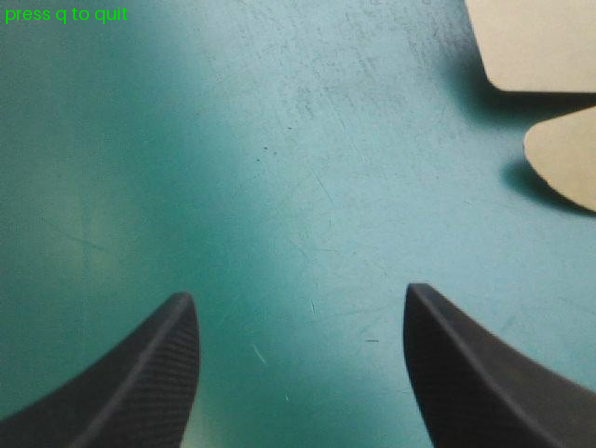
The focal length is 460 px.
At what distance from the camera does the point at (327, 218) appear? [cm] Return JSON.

{"answer_cm": 38.9}

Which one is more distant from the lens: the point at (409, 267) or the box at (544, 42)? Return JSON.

{"answer": "box at (544, 42)"}

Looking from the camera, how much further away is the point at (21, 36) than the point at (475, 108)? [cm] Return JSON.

{"answer_cm": 9.5}

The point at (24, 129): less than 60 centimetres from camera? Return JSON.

{"answer": true}

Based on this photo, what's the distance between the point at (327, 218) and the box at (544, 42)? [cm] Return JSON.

{"answer_cm": 25.7}

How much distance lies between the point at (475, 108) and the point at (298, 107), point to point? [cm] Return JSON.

{"answer_cm": 15.9}

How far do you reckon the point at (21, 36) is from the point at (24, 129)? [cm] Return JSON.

{"answer_cm": 12.2}

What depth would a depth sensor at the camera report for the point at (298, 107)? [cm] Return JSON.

{"answer_cm": 43.3}

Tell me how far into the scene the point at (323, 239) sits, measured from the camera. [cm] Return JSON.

{"answer_cm": 38.2}

